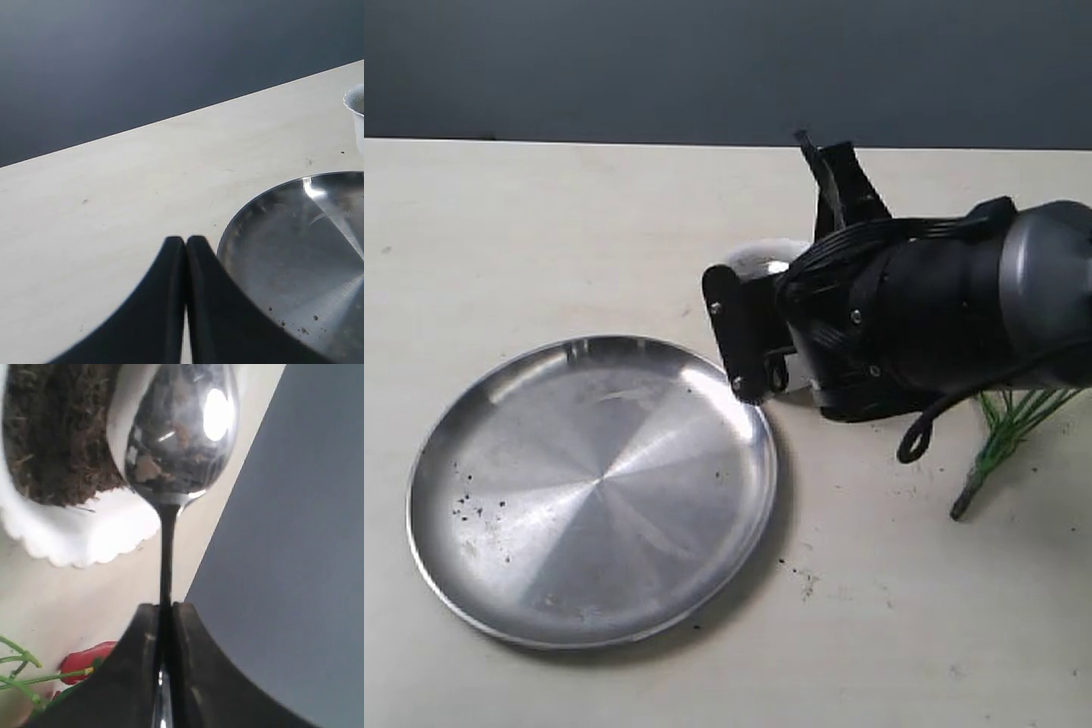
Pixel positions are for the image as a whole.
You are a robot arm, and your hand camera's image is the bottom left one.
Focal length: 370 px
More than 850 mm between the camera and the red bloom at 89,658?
no
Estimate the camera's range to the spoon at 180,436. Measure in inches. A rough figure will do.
Around 4 in.
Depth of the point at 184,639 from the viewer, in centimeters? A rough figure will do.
The depth is 9 cm.
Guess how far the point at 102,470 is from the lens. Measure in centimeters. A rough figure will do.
Depth: 15 cm.
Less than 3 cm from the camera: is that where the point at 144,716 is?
no
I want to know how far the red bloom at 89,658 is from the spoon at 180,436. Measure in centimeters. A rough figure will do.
About 33 cm apart.
